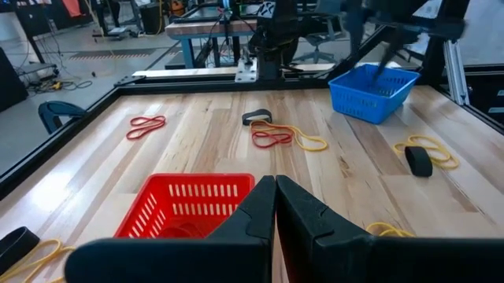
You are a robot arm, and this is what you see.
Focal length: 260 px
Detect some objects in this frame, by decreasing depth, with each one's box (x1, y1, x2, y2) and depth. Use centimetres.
- red rubber band: [126, 116, 166, 141]; 48.5 cm
- black velcro strap: [242, 108, 272, 126]; 46.7 cm
- red rubber band: [251, 121, 294, 149]; 42.6 cm
- yellow rubber band: [393, 134, 460, 170]; 35.3 cm
- black velcro strap: [405, 146, 433, 177]; 33.3 cm
- red plastic basket: [114, 174, 254, 238]; 28.1 cm
- red rubber band: [159, 222, 204, 238]; 27.4 cm
- yellow rubber band: [365, 222, 415, 237]; 26.5 cm
- yellow rubber band: [0, 239, 75, 283]; 25.1 cm

